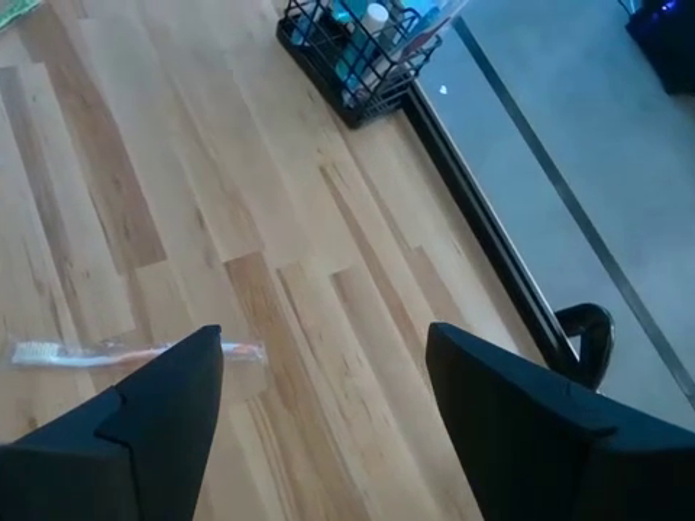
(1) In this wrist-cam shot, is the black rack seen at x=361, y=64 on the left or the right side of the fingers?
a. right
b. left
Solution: a
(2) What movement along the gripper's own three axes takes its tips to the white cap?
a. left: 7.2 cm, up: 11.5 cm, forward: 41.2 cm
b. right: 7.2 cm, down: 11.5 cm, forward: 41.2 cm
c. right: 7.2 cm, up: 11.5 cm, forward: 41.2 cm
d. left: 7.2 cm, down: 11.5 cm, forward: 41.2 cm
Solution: c
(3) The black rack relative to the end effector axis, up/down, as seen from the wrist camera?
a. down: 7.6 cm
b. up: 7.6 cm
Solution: b
